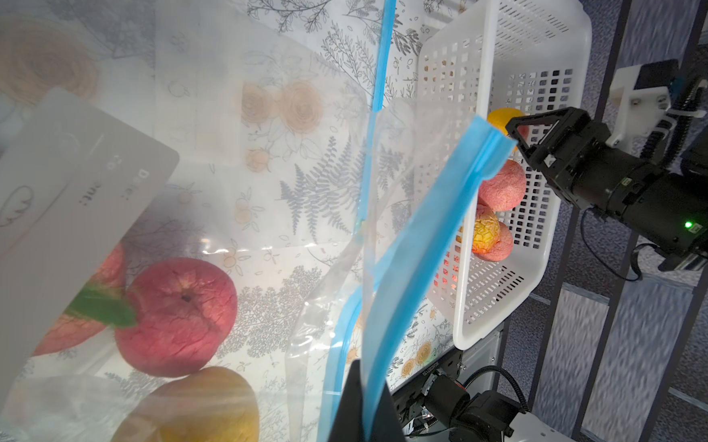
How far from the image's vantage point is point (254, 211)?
0.23 metres

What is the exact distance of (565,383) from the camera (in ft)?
1.93

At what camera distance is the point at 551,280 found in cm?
58.3

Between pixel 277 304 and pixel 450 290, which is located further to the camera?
pixel 450 290

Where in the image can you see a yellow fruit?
(189, 416)

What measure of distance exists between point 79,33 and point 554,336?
81.4cm

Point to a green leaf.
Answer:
(103, 306)

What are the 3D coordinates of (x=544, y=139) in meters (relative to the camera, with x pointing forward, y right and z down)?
(0.280, 0.202, -0.081)

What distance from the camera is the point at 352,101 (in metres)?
0.26

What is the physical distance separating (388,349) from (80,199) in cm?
19.8

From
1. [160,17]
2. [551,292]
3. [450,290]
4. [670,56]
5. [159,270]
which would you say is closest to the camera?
[160,17]

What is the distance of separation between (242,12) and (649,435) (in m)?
0.87

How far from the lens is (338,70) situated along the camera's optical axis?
0.25 m

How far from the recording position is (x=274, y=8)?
20.3cm

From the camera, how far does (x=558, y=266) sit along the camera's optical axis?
0.57m

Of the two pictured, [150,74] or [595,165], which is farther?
[595,165]

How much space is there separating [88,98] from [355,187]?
203mm

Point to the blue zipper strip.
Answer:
(431,237)

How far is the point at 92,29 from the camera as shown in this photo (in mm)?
151

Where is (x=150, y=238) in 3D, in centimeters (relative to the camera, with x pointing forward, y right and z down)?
(18.9, -13.8, 1.1)

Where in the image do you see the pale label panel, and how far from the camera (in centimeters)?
(54, 195), 16.0 centimeters
